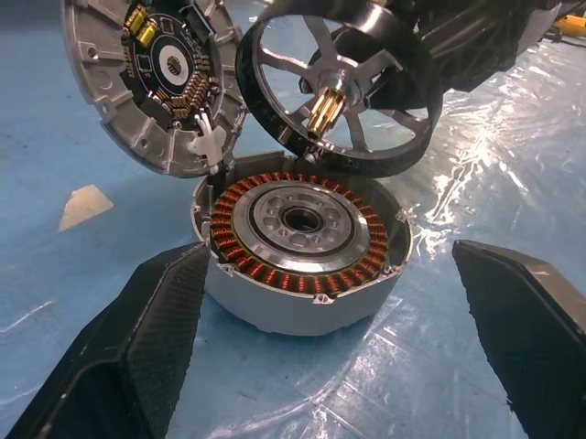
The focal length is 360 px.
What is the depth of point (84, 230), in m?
0.17
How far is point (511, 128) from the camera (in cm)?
35.5
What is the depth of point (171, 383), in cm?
7.6
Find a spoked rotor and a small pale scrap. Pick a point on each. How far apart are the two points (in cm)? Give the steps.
Spoked rotor: pixel (339, 92), depth ≈ 15.4 cm
Small pale scrap: pixel (82, 207), depth ≈ 18.3 cm
Difference in the image plane ≈ 13.6 cm
Depth difference = 18.3 − 15.4 = 2.9 cm
Distance = √(difference in the image plane² + depth difference²) = √(13.6² + 2.9²) = 13.9 cm
